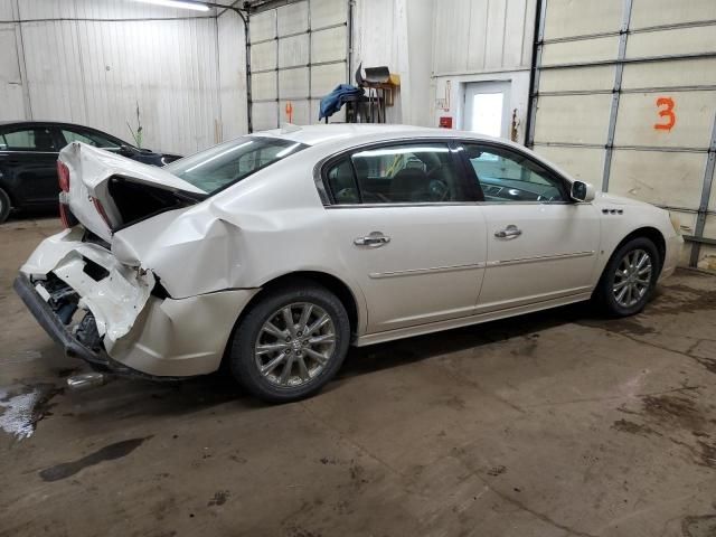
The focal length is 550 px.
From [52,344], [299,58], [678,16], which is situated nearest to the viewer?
[52,344]

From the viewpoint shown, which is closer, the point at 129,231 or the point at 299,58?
the point at 129,231

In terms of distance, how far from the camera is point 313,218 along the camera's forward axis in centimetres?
281

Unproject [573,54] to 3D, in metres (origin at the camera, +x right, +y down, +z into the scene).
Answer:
(2.77, -2.76, 7.14)

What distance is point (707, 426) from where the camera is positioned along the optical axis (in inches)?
111

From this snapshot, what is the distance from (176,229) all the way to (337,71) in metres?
8.95

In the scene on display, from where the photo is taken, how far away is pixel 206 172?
317cm

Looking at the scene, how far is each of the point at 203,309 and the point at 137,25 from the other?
12865 mm

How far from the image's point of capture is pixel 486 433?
2725 mm

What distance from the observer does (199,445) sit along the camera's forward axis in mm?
2557

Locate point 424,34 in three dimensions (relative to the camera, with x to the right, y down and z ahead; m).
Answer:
(1.05, -3.71, 8.76)

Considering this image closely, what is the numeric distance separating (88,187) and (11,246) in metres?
4.74

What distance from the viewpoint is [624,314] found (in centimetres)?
438

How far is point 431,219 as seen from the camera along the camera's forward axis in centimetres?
316

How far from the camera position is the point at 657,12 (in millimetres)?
6285

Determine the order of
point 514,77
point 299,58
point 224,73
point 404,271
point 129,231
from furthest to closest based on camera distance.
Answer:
1. point 224,73
2. point 299,58
3. point 514,77
4. point 404,271
5. point 129,231

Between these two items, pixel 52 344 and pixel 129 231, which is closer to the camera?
pixel 129 231

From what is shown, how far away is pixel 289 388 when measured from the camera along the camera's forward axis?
2.92m

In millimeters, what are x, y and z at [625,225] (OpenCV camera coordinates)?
(1969, -317, 4070)

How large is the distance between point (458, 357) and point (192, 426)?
173 cm

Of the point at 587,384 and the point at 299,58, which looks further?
the point at 299,58

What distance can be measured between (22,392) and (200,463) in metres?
1.30

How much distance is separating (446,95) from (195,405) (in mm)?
7175
